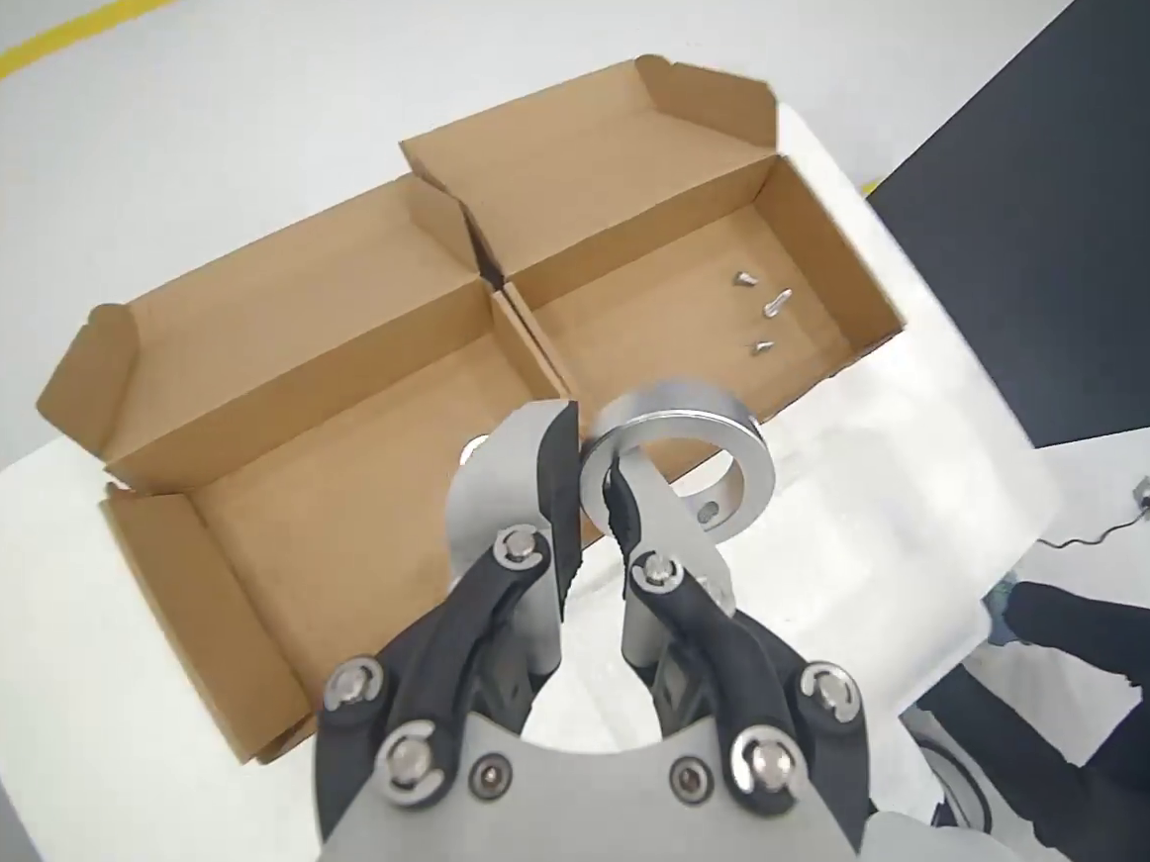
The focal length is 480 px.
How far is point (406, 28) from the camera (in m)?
1.299
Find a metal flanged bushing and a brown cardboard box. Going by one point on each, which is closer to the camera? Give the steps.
Metal flanged bushing: at (693, 410), depth ≈ 11.6 cm
Brown cardboard box: at (288, 407), depth ≈ 37.2 cm
Comparison: 11.6 < 37.2
Closer: metal flanged bushing
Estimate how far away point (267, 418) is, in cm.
36.7
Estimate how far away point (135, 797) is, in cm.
32.7
